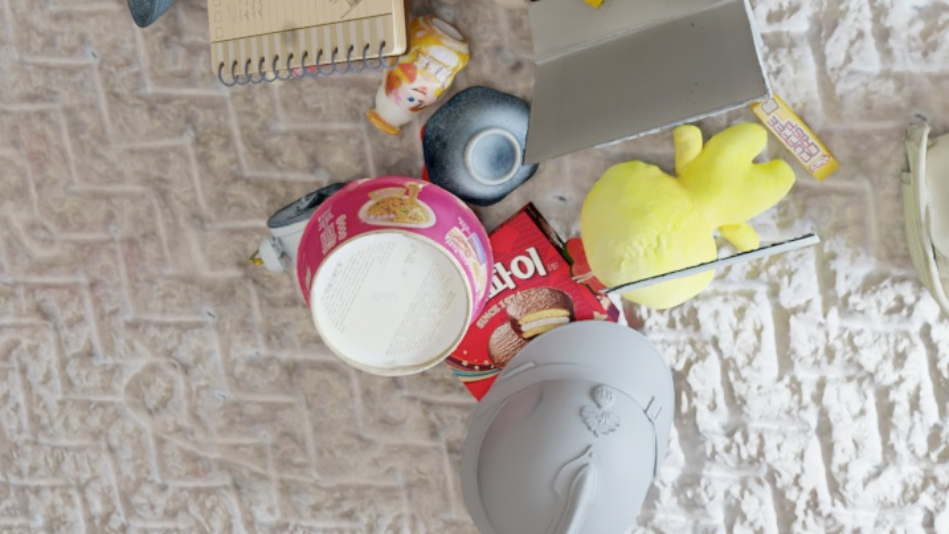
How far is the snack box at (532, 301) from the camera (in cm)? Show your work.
Edge pixels: (445, 361), (574, 262)
Actual span ~ 15.1 cm
Apparent span = sqrt((574 - 445)**2 + (361 - 262)**2) = 163 px
Focal length ~ 1210 px
Depth = focal length * actual span / apparent span = 1210 * 15.1 / 163 = 112.1 cm
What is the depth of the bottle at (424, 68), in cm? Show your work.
Edge pixels: (448, 22), (393, 135)
Actual span ~ 11.2 cm
Apparent span = sqrt((448 - 393)**2 + (135 - 22)**2) = 126 px
Depth = focal length * actual span / apparent span = 1210 * 11.2 / 126 = 107.6 cm
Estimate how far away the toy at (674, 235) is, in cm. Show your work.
Edge pixels: (588, 192), (788, 192)
Actual span ~ 17.3 cm
Apparent span = 788 - 588 = 200 px
Depth = focal length * actual span / apparent span = 1210 * 17.3 / 200 = 104.7 cm
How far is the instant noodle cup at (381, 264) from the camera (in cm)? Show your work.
Edge pixels: (392, 175), (392, 376)
Actual span ~ 17.4 cm
Apparent span = 376 - 175 = 201 px
Depth = focal length * actual span / apparent span = 1210 * 17.4 / 201 = 104.7 cm
